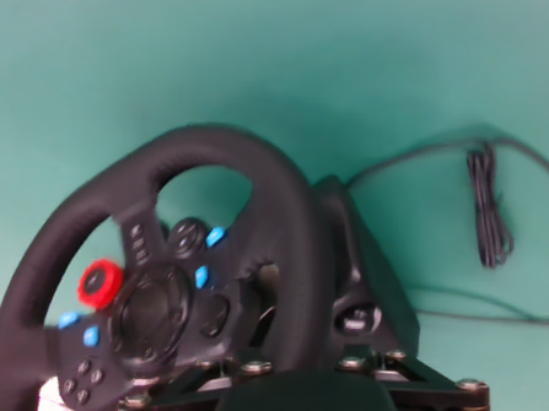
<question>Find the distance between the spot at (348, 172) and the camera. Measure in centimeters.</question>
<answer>48.2 cm</answer>
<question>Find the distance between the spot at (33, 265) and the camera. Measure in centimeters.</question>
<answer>43.1 cm</answer>
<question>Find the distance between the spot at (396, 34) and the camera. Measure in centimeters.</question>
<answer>44.6 cm</answer>
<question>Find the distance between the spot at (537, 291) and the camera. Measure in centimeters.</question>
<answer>47.5 cm</answer>
